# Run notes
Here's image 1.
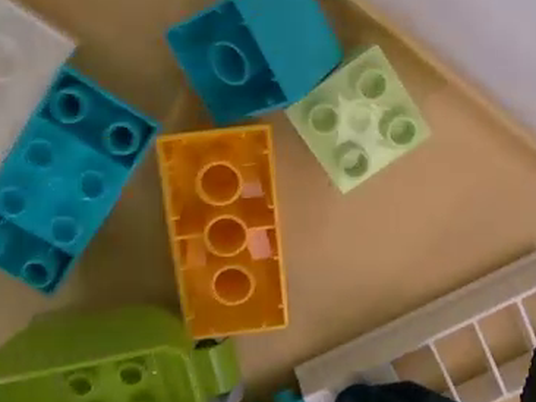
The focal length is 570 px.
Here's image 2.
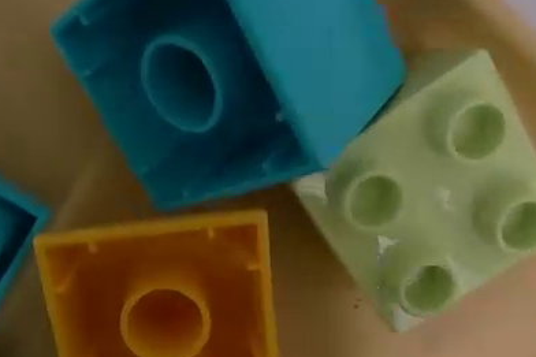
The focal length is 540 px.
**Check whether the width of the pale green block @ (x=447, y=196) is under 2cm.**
no

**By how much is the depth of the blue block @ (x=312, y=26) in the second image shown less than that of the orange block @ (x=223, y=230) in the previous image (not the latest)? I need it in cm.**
11.0

